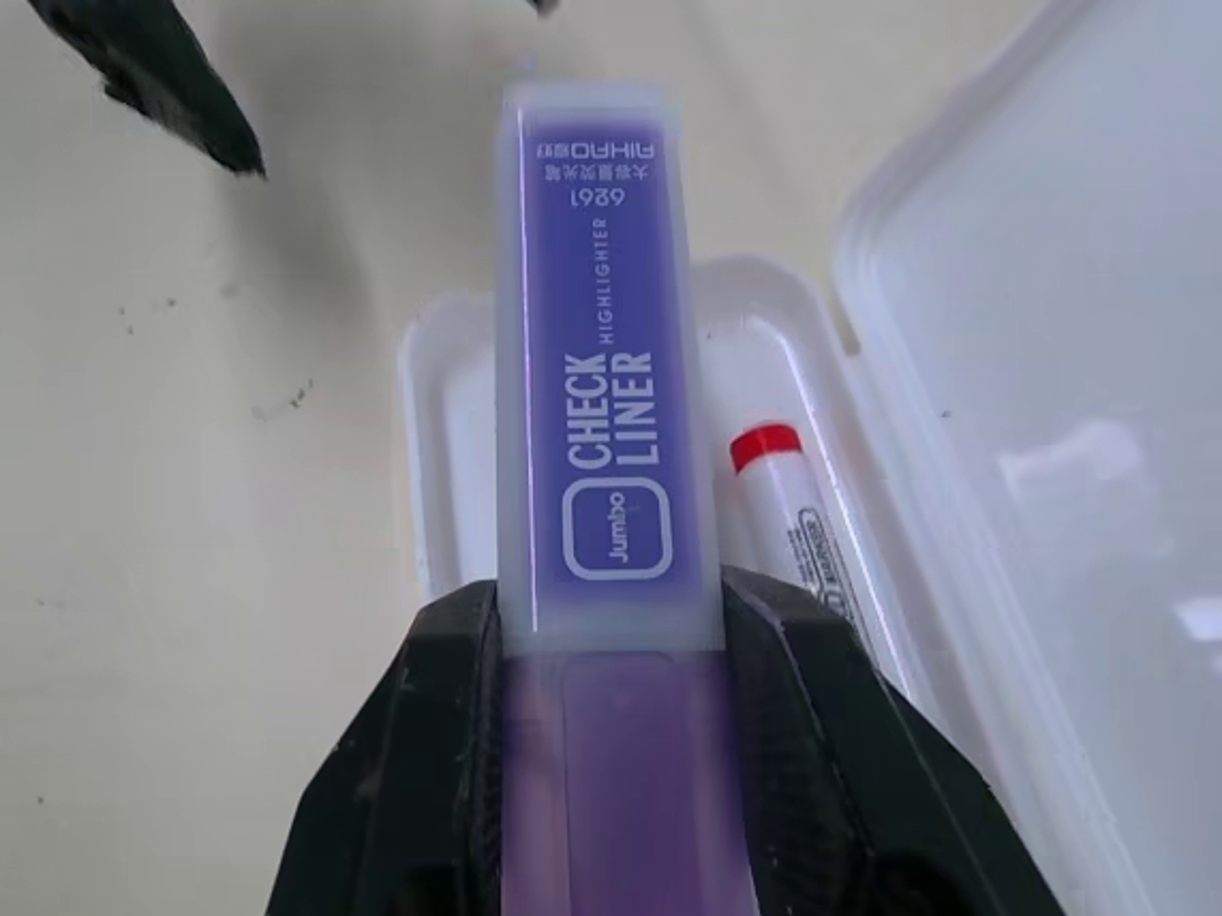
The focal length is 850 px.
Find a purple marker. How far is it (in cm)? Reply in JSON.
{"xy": [630, 904], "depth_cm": 8.3}
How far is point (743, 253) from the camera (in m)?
0.200
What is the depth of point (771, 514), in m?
0.164
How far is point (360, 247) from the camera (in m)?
0.205
